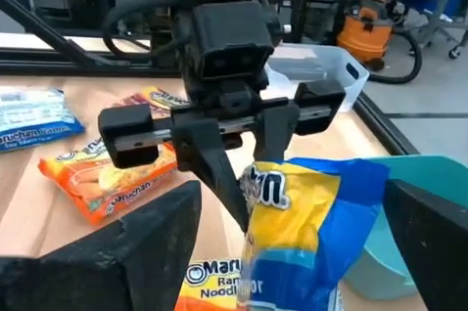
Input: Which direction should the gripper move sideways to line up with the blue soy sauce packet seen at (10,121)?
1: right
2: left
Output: 2
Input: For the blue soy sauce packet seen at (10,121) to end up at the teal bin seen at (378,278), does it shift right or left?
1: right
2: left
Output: 1
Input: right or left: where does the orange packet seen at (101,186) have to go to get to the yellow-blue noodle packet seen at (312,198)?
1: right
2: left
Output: 1
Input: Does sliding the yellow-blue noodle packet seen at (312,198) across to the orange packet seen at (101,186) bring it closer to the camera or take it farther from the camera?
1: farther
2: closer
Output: 1
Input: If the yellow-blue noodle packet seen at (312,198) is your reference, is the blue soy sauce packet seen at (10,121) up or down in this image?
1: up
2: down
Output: 1
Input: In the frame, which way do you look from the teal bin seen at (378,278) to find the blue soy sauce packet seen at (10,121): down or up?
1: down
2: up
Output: 2
